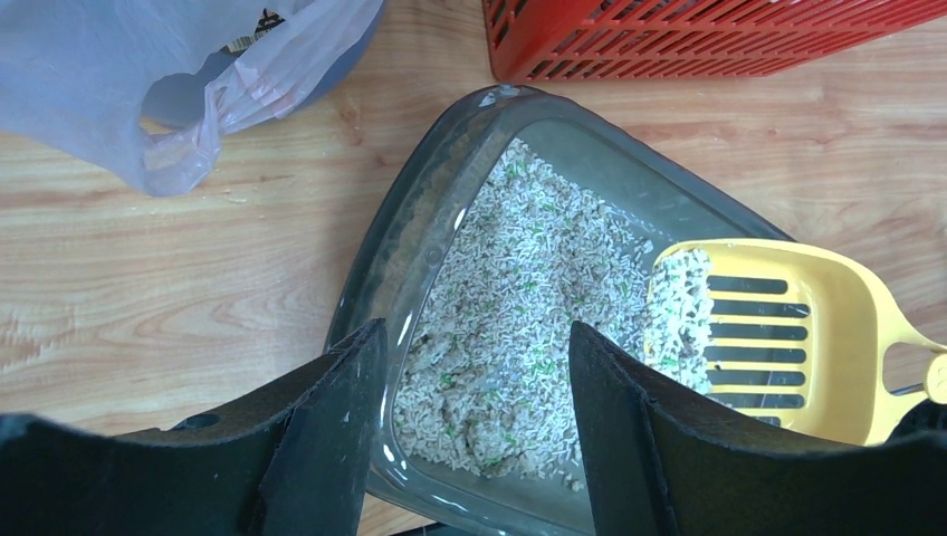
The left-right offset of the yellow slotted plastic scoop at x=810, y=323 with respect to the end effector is 154 millimeters right.
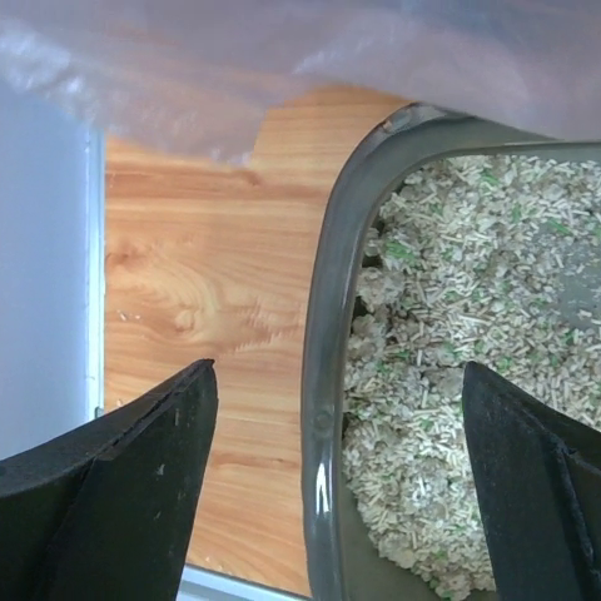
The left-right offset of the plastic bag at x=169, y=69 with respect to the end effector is 109 millimeters left.
